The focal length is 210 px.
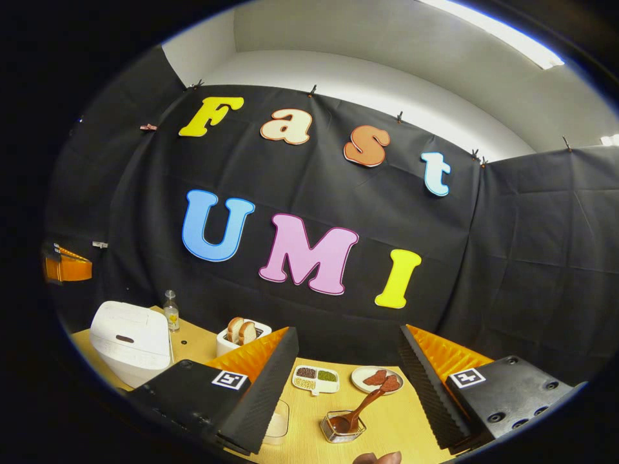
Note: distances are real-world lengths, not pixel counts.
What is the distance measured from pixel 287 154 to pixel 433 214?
770mm

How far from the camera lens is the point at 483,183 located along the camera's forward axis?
0.897 meters

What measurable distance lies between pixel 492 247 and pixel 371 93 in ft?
4.493

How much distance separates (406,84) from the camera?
121.7cm

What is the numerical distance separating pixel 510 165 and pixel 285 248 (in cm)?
133.1

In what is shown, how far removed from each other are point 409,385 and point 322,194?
36.70 inches

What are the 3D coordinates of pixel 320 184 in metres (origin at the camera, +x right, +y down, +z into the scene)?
(0.040, -0.226, 0.855)

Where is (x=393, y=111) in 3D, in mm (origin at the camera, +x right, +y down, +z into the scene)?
(532, -960, 1128)

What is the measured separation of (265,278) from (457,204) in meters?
1.051

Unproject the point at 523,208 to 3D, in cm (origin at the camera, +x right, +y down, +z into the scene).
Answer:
(100.4, -14.4, 58.6)

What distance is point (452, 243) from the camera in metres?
0.872

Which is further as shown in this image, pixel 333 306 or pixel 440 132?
pixel 440 132

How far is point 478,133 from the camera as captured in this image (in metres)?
1.158

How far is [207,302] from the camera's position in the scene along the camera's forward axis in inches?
32.16

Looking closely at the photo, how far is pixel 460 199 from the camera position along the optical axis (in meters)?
0.914

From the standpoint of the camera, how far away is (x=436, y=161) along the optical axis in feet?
3.079

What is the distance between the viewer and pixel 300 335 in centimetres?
79.2

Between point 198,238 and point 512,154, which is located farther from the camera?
point 512,154

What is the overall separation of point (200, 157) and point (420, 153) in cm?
112.8

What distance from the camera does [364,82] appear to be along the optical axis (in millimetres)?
1114
